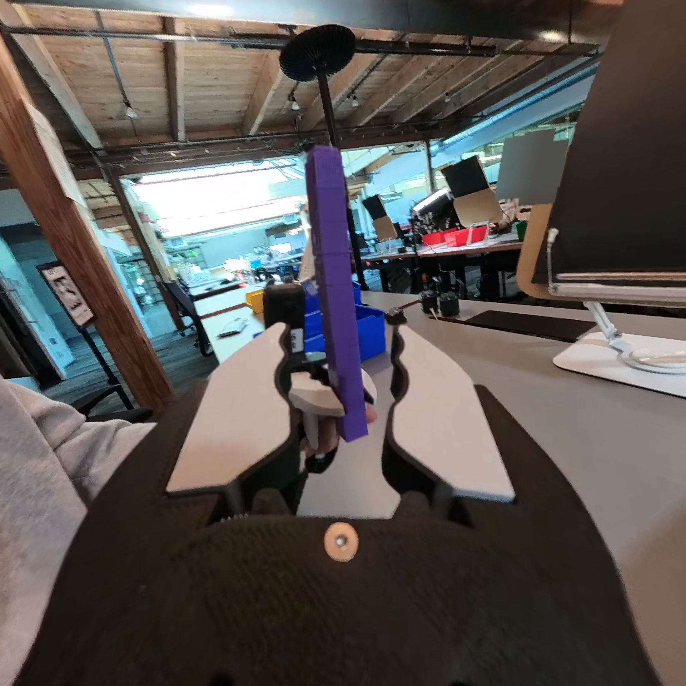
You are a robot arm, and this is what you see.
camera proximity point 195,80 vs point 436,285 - Point 436,285.
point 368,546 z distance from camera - 0.05 m.
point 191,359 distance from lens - 3.78 m.
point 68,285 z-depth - 1.37 m.
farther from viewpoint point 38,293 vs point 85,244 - Point 38,293.
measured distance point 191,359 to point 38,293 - 3.19 m.
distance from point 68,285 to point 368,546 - 1.89 m.
